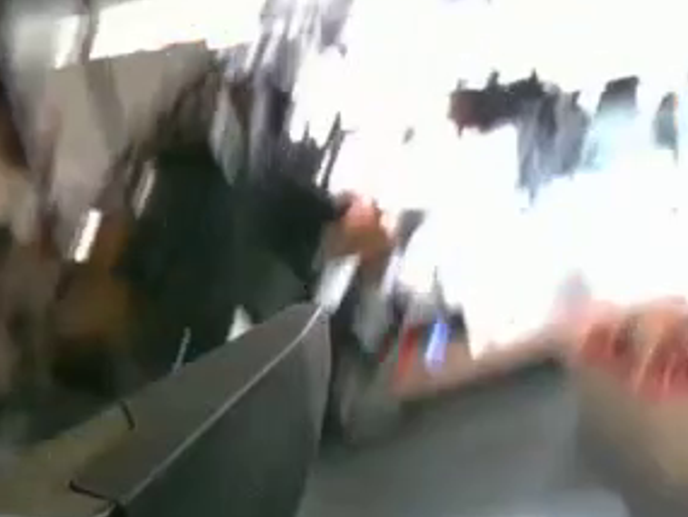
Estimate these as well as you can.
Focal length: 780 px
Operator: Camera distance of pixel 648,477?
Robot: 24.2in.
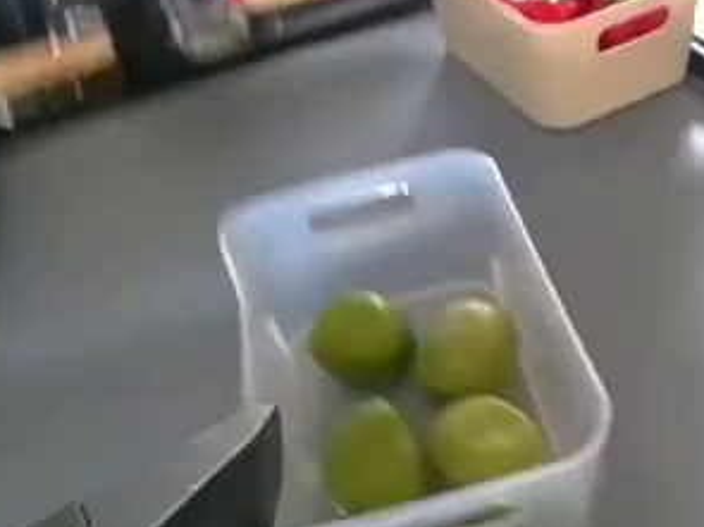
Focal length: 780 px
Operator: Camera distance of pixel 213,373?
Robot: 17.2in.
